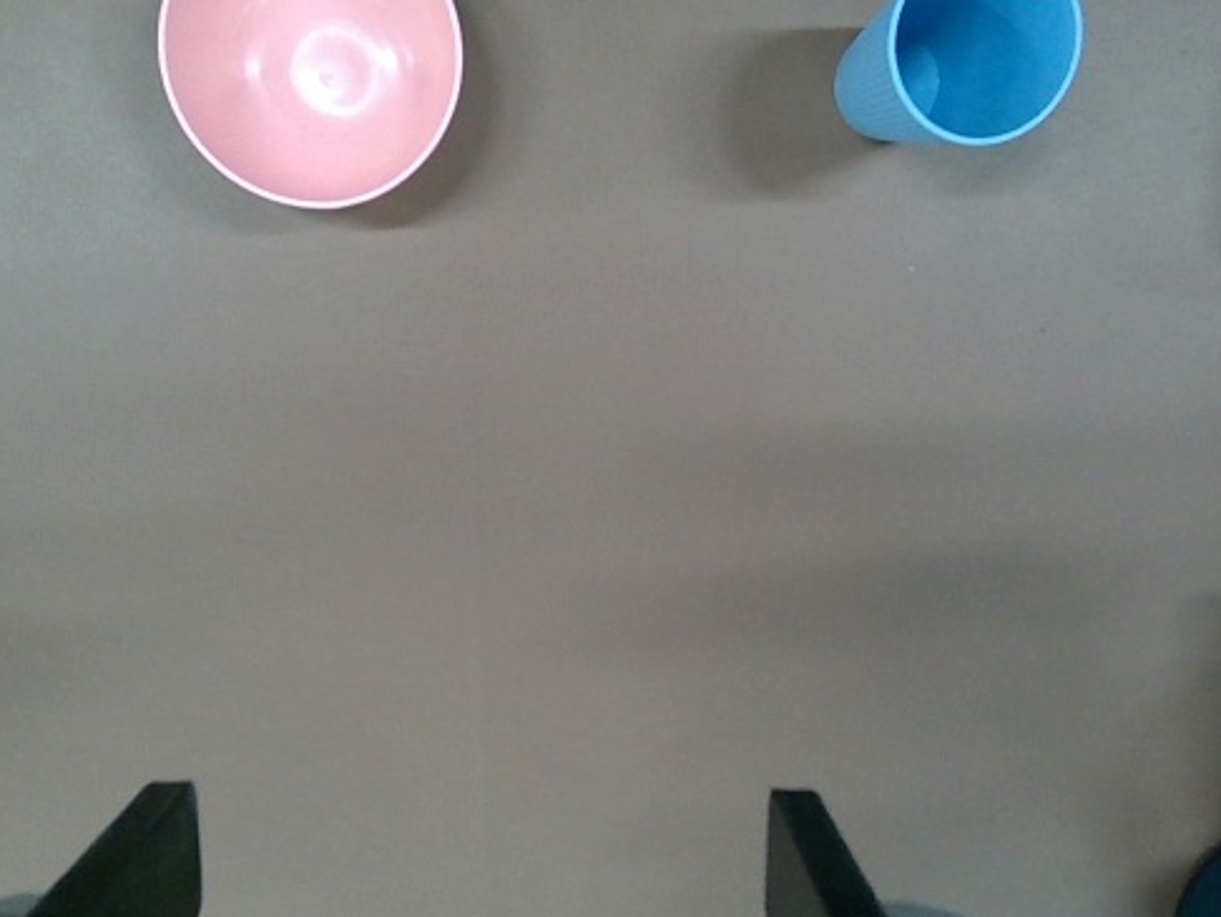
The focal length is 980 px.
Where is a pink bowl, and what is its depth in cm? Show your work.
Position in the image: (307, 13)
Edges: (159, 48), (461, 48)
Apparent span = 461 − 159 = 302 px
Physical span ≈ 13.6 cm
Distance = focal length × physical span / apparent span = 980 × 13.6 / 302 = 44.1 cm
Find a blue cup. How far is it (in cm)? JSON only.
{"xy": [965, 61], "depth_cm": 47.9}
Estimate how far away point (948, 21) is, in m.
0.470
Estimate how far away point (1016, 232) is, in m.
0.525
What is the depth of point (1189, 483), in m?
0.559
